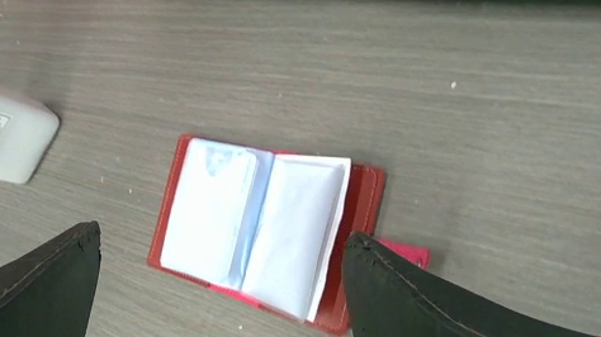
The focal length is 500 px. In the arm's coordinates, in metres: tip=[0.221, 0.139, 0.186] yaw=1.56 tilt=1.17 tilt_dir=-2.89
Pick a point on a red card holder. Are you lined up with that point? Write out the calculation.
Red card holder: at (365, 189)
Going straight down, the gripper lands at: (373, 262)
Gap right in the image ~ 0.002 m
Gap up in the image ~ 0.042 m
Image right, in the arm's axes = (cos(yaw), sin(yaw)) = (cos(1.56), sin(1.56)) = (0.011, 1.000)
Image up, in the arm's axes = (-sin(yaw), cos(yaw)) = (-1.000, 0.011)
Move = gap right * image right + gap up * image up = 0.002 * (0.011, 1.000) + 0.042 * (-1.000, 0.011) = (-0.042, 0.002) m
Target = tip + move = (0.221, 0.139) + (-0.042, 0.002) = (0.179, 0.141) m
Distance to move = sqrt((-0.042)**2 + 0.002**2) = 0.042 m
Lined up (within 0.02 m)? 0.042 >= 0.02, so no
